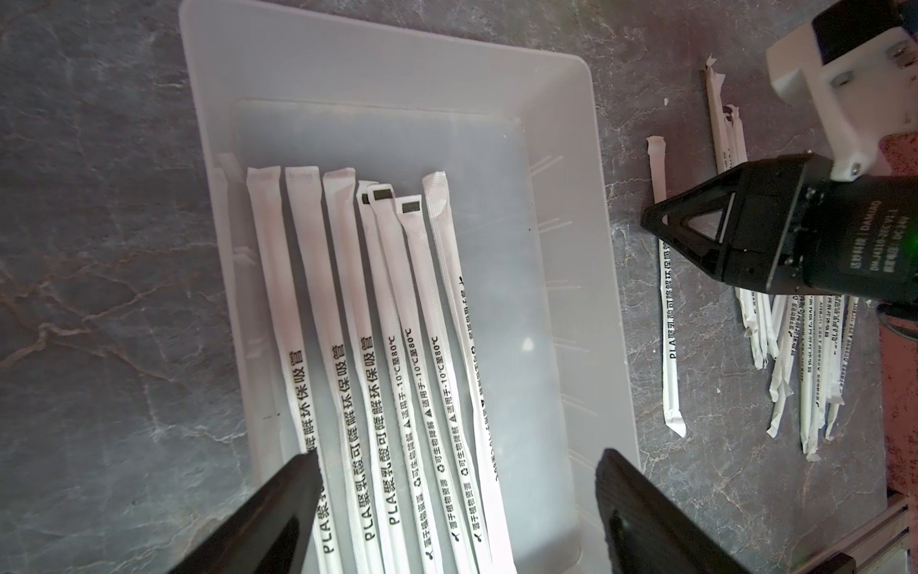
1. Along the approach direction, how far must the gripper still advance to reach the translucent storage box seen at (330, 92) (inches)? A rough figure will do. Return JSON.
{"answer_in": 5}
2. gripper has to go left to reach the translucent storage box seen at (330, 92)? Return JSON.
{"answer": true}
